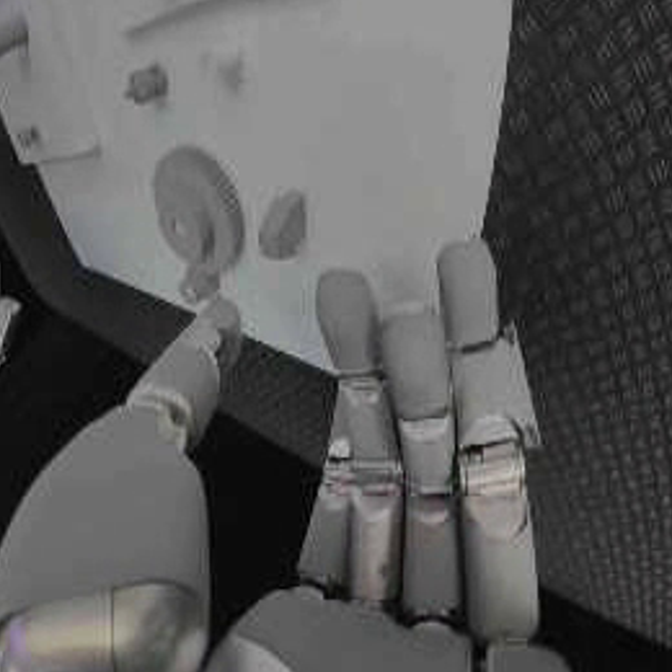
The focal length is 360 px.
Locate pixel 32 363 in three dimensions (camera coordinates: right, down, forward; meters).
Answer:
(-1.034, 0.044, 0.937)

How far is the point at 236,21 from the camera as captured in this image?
0.120 m

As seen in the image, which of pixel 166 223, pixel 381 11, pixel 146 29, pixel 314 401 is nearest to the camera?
pixel 381 11

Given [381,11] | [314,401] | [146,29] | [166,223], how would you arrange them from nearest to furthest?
[381,11], [146,29], [166,223], [314,401]

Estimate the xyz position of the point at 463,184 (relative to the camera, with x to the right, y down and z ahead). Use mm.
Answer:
(46, -44, 122)

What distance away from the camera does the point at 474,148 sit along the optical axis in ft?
0.370

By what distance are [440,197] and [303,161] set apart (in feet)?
0.193

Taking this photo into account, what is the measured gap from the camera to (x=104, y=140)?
19.4 cm

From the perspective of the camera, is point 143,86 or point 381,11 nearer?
point 381,11

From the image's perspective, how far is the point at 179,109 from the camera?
0.516 feet

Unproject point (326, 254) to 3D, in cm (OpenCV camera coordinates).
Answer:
(-0.4, -3.2, 17.4)

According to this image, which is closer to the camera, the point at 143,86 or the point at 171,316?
the point at 143,86

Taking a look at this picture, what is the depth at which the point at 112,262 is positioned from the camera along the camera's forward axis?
0.300m

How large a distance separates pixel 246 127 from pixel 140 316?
0.283m

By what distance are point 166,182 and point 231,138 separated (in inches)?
1.87

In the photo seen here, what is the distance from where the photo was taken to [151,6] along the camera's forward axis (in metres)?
0.120

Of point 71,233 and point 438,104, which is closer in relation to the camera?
point 438,104

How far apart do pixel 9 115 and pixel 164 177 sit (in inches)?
7.85

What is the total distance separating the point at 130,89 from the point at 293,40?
3.26 inches

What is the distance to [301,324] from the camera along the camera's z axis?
216 mm

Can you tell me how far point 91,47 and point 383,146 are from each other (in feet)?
0.558

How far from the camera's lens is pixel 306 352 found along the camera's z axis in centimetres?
22.9

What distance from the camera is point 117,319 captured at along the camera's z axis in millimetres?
415
